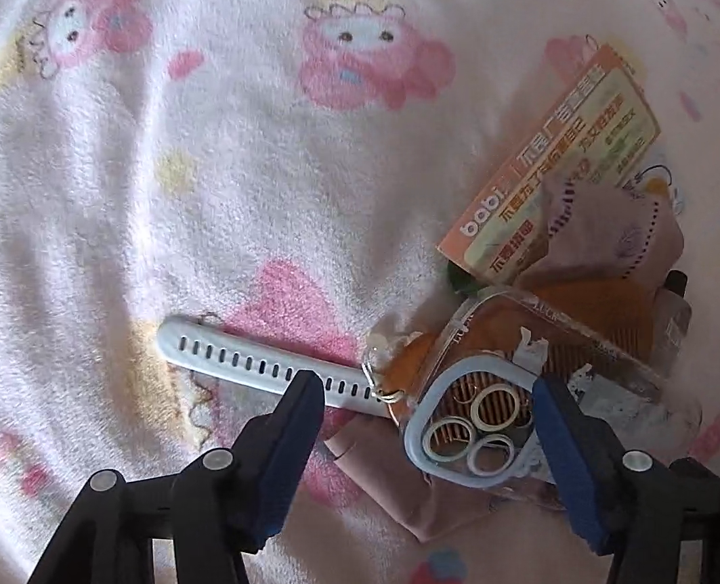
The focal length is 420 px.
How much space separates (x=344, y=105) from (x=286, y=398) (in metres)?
0.120

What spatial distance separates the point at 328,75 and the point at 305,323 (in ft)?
0.350

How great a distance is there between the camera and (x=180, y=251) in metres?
0.141

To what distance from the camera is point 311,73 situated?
0.164 meters

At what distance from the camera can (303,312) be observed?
14.7 centimetres

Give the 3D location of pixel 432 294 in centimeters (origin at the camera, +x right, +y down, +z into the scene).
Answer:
(2.8, 0.1, 15.8)

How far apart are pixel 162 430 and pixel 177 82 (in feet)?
0.453

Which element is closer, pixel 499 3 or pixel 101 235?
pixel 101 235

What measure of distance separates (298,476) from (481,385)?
64 millimetres

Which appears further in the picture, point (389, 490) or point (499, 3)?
point (499, 3)

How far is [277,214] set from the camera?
150mm

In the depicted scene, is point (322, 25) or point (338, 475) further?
point (322, 25)

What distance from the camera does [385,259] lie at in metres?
0.156

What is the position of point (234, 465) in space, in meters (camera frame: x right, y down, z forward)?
(-0.027, 0.036, 0.080)

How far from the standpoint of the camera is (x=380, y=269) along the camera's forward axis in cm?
15.5

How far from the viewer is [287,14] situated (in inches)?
6.67

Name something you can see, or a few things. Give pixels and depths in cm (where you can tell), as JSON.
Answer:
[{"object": "pale watch strap", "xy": [265, 363], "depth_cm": 14.1}, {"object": "clear phone case", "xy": [482, 420]}]

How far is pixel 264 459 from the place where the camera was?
0.083m
